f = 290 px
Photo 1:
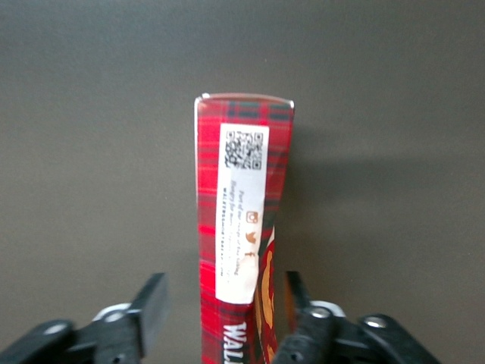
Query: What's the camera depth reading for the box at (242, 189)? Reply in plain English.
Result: 0.127 m.
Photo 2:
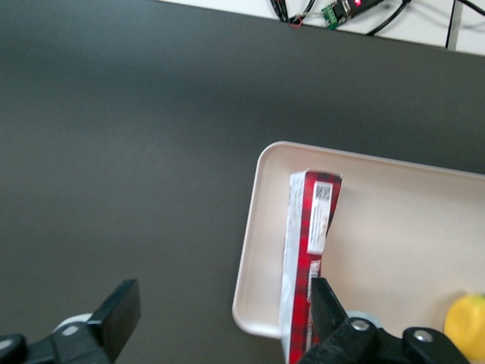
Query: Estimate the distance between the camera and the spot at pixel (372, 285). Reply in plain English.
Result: I'd estimate 0.412 m.
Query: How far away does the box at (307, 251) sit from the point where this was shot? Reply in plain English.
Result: About 0.307 m.
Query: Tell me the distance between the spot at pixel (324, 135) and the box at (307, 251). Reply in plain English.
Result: Just about 0.182 m.
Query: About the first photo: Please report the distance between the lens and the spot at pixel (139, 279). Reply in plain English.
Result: Close to 0.240 m.
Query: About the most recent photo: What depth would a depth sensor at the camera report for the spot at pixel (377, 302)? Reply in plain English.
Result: 0.411 m from the camera.
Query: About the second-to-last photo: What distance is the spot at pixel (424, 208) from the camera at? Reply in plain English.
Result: Roughly 0.222 m from the viewpoint.
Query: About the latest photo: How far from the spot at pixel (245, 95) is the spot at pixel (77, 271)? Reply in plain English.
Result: It comes to 0.348 m.
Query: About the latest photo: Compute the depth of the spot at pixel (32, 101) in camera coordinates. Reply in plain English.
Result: Its depth is about 0.420 m.
